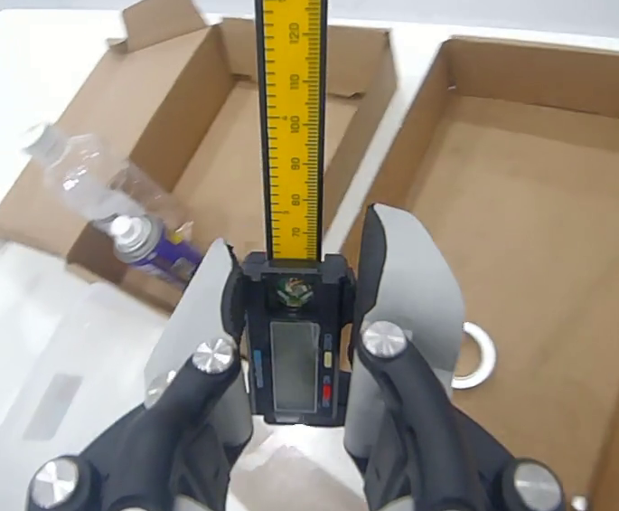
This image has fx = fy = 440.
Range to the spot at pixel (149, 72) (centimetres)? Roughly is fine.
52 cm
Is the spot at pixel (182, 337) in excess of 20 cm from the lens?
no
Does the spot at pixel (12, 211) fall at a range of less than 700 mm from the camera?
yes
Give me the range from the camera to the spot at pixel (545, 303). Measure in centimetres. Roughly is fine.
33 cm
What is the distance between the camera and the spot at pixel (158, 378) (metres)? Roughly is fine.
0.08 m
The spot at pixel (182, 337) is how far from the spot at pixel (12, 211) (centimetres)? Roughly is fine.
52 cm
